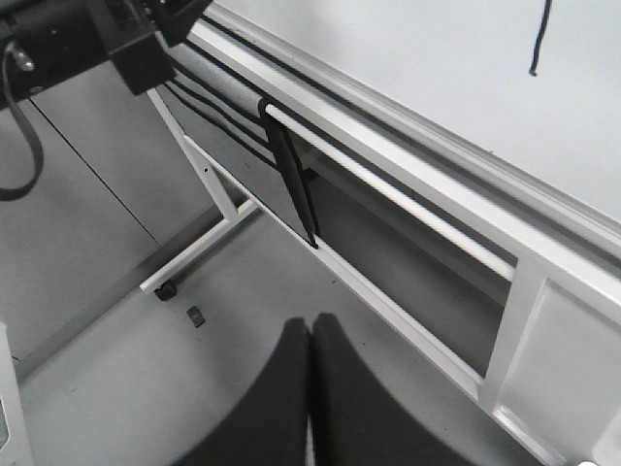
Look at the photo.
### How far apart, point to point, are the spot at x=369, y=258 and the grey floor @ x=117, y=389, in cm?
69.0 cm

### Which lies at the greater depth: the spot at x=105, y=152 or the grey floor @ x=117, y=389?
The grey floor @ x=117, y=389

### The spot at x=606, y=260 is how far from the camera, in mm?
265 mm

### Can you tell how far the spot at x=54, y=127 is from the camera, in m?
0.861 m

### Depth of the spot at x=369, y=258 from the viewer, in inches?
46.8 in

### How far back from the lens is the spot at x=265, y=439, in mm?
66 mm

